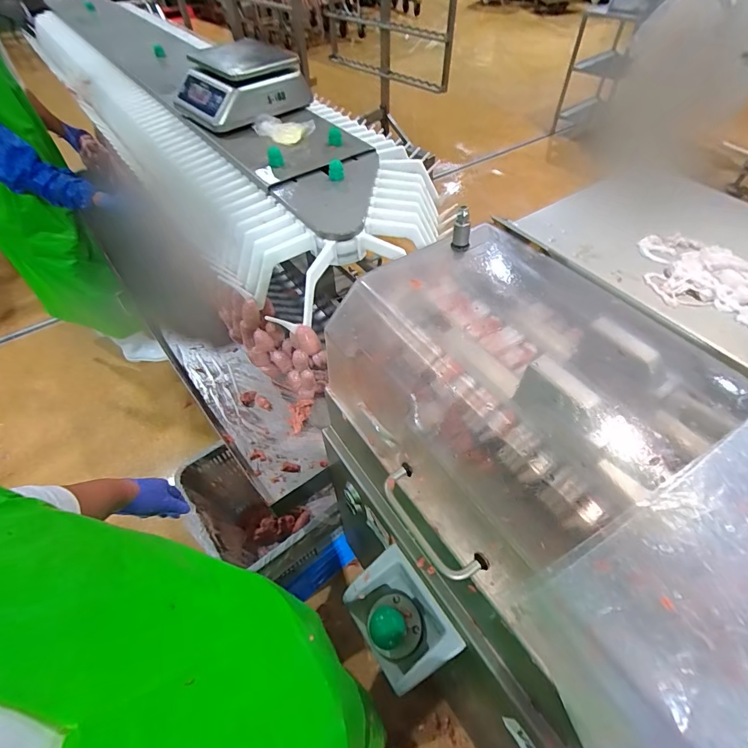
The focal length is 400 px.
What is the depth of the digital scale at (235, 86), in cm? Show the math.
Endpoints: (173, 104), (299, 63)
Real size ~ 33.7 cm
Apparent size = sqrt((299 - 173)**2 + (104 - 63)**2) = 133 px
Distance = focal length * real size / apparent size = 400 * 33.7 / 133 = 101.4 cm
